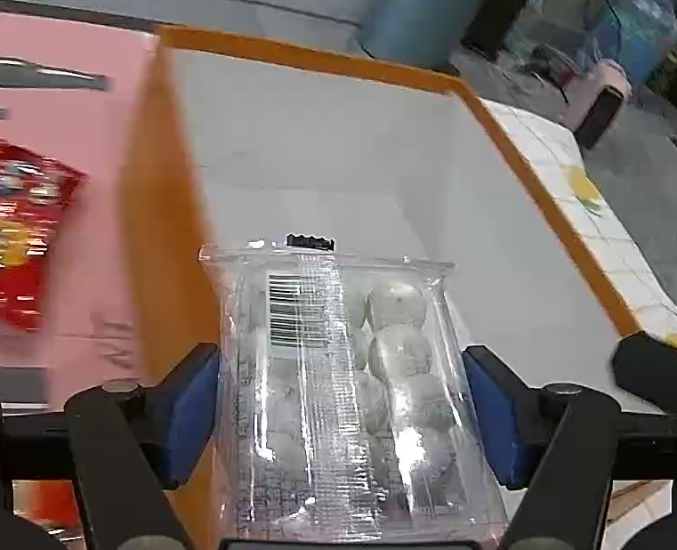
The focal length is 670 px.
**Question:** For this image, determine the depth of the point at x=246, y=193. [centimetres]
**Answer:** 43.6 centimetres

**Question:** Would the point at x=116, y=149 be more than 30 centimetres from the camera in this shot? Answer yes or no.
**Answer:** Yes

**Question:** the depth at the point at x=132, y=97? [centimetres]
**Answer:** 46.0 centimetres

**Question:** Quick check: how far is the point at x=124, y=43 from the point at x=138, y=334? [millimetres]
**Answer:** 287 millimetres

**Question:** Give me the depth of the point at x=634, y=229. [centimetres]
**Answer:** 159.1 centimetres

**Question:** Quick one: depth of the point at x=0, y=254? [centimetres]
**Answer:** 30.3 centimetres

